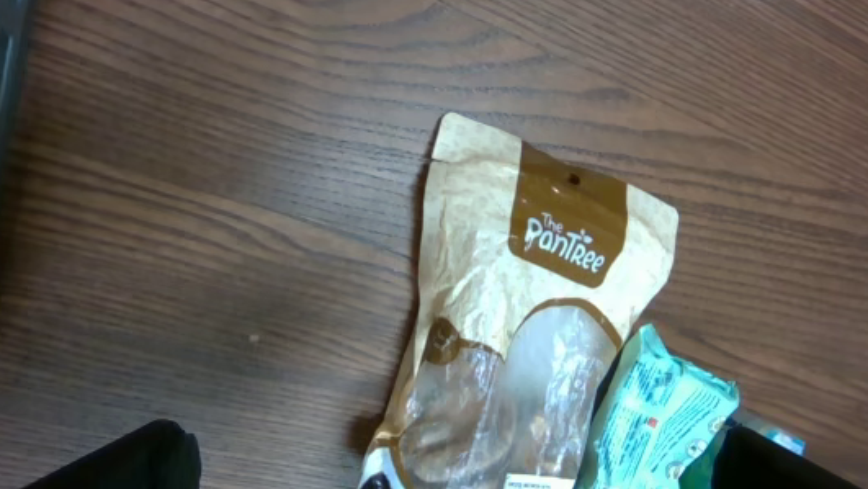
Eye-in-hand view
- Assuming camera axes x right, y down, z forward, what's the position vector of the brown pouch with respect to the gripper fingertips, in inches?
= (1.9, -1.8, 6.6)
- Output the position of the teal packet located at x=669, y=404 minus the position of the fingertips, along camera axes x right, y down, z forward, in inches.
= (4.9, 1.8, 7.9)
